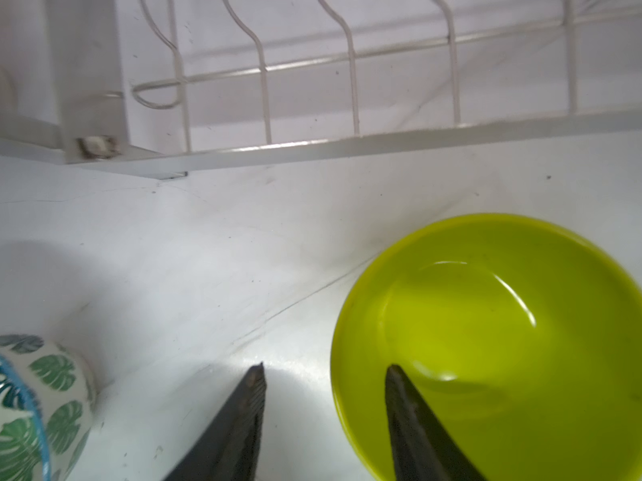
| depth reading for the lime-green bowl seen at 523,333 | 13.6 cm |
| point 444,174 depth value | 14.1 cm |
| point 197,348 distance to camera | 17.8 cm |
